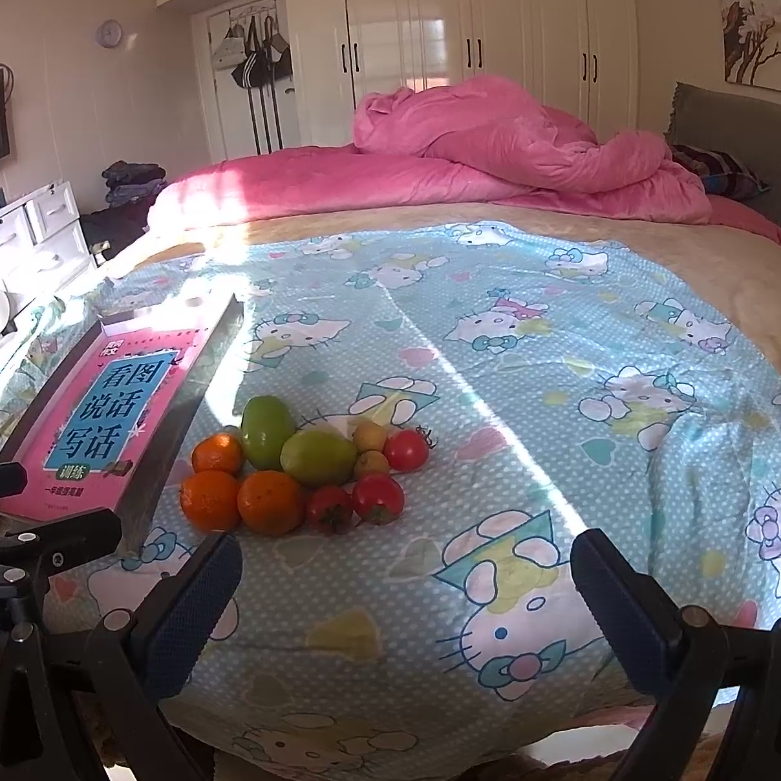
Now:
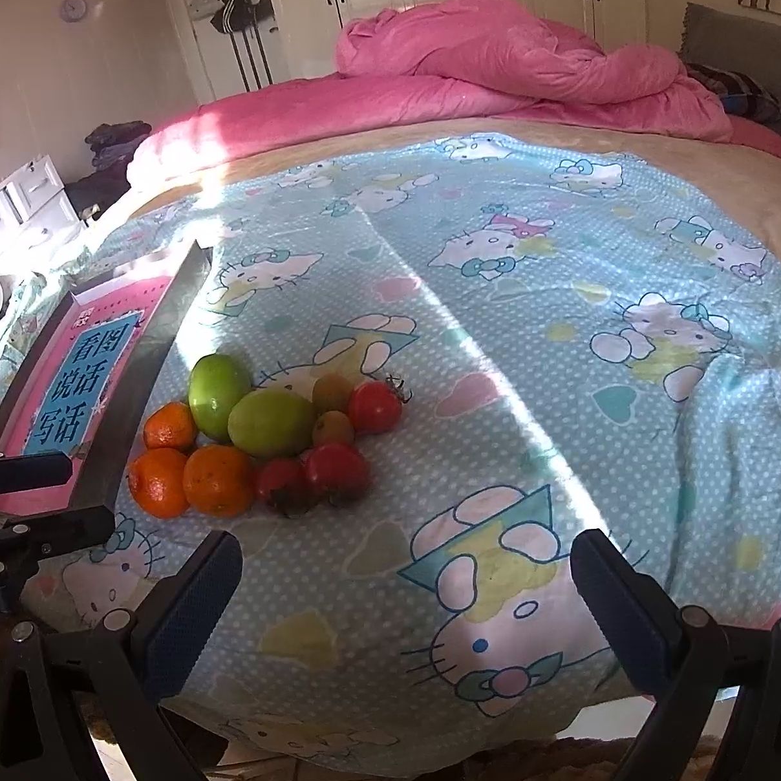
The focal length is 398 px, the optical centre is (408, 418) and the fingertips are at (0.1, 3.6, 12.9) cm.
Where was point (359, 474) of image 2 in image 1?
[399, 500]
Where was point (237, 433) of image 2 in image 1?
[290, 463]
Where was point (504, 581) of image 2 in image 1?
[518, 582]
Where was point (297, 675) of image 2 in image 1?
[340, 668]
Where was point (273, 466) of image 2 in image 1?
[323, 491]
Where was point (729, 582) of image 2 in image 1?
[698, 586]
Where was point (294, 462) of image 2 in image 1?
[341, 489]
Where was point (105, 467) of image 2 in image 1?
[147, 485]
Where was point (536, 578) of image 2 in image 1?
[543, 580]
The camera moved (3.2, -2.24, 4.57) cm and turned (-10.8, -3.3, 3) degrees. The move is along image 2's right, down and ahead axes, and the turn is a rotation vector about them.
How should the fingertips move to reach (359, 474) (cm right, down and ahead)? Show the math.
Same point in image 1: (399, 500)
Lens distortion: small
Corrected for the turn = (399, 500) rotated by (10.8, 3.3, -3) degrees = (424, 424)
Shift in x = 424 − 359 = 65 px
Pixels from centre = 424 − 408 = 16 px
Depth = (focal length × move right − pixels from centre × move ahead) / shift = (398 × 3.2 − 16 × 4.57) / 65 = (1273.6 − 73.12) / 65 = 1200.48 / 65 = 18.5 cm
Right of the camera = (x − centre x) × depth / focal length = (359 − 408) × 18.5 / 398 = -2.3 cm
Down from the camera = (y − centre y) × depth / focal length = (474 − 418) × 18.5 / 398 = 2.6 cm
Offset = (right, down, depth) − fingertips = (-2.3, 2.6, 18.5) − (0.1, 3.6, 12.9) = (-2.4, -1.0, 5.6) cm
Between the fingers? no
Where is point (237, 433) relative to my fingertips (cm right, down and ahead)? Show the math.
Same point in image 1: (290, 463)
Lens distortion: too large to triangulate
Estimated depth ≈ 20.0 cm
Right of the camera ≈ -9.2 cm
Down from the camera ≈ 0.8 cm
Offset = (right, down, depth) − fingertips = (-9.2, 0.8, 20.0) − (0.1, 3.6, 12.9) = (-9.3, -2.8, 7.1) cm
Between the fingers? no
